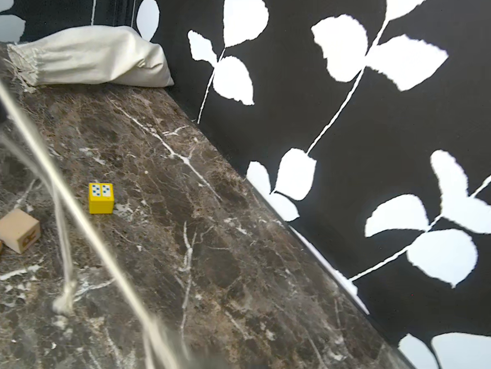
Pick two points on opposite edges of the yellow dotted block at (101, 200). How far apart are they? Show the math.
Real size ≈ 3.8 cm
Opposite edges: (101, 183), (101, 213)
Apparent size = 213 - 183 = 30 px
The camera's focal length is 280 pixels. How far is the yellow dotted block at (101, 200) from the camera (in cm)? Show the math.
Distance = focal length * real size / apparent size = 280 * 3.8 / 30 = 35.5 cm
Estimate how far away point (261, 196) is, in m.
0.551
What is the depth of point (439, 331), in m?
0.427
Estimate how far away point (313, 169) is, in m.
0.485
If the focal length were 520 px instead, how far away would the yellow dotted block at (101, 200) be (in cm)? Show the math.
Distance = focal length * real size / apparent size = 520 * 3.8 / 30 = 65.9 cm
